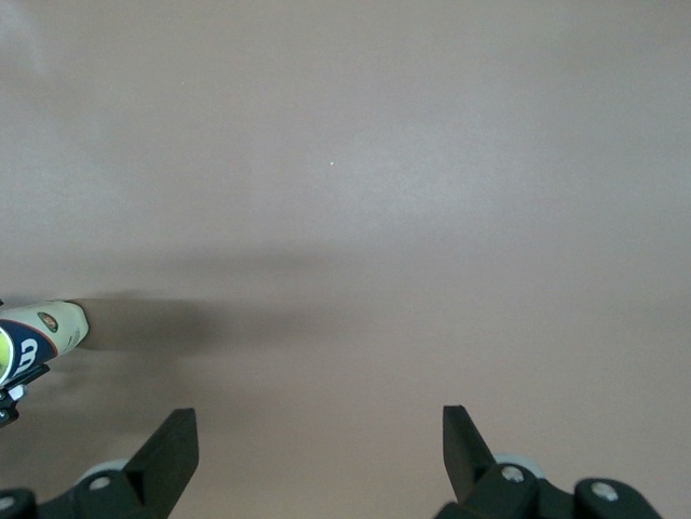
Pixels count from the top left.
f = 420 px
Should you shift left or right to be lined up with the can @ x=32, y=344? left
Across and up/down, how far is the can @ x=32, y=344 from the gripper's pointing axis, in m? left by 0.326 and down by 0.062
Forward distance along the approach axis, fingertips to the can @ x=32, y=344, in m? 0.280
